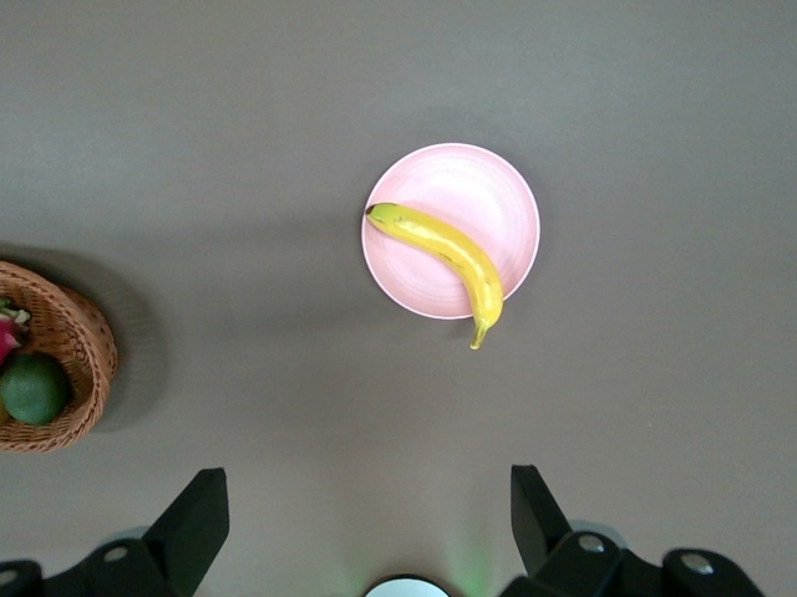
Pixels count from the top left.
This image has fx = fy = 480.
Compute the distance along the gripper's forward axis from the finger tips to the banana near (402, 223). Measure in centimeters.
37.0 cm along the approach axis.
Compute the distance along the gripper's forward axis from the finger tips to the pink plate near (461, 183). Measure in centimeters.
The pink plate near (461, 183) is 39.5 cm ahead.
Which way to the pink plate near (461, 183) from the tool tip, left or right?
I'm going with right.
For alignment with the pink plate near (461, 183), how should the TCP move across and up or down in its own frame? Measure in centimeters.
Move the gripper 8.1 cm to the right and 14.6 cm up.
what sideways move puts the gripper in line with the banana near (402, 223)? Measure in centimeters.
Estimate: 1.6 cm to the right.
